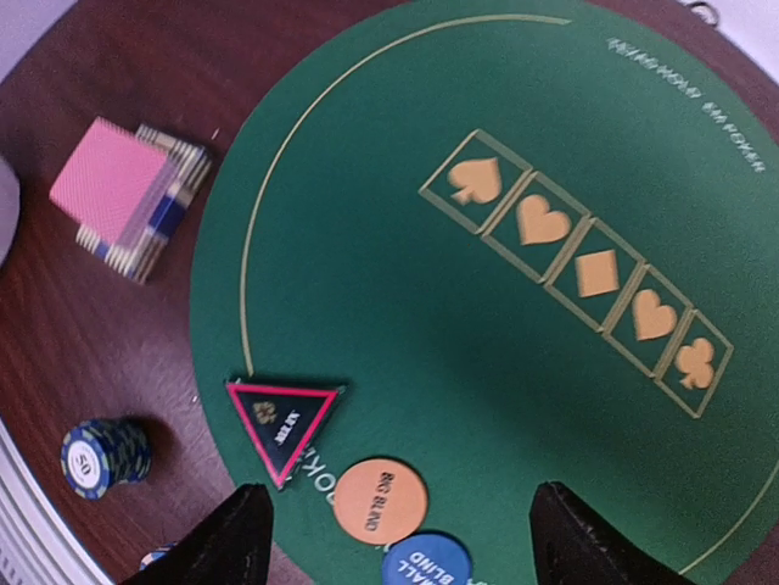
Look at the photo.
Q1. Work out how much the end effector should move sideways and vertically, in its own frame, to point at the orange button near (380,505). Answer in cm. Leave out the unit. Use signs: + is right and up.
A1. [-1.0, -9.7]

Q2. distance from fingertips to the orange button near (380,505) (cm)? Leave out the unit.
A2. 12.3

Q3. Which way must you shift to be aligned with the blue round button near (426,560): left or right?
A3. right

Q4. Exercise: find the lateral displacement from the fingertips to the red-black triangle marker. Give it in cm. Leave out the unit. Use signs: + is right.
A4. -6.0

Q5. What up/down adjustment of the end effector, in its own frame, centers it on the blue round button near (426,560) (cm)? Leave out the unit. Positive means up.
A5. -12.4

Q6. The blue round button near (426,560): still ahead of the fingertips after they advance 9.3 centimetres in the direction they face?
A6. nope

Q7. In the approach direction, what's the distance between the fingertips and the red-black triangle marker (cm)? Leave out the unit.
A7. 9.6

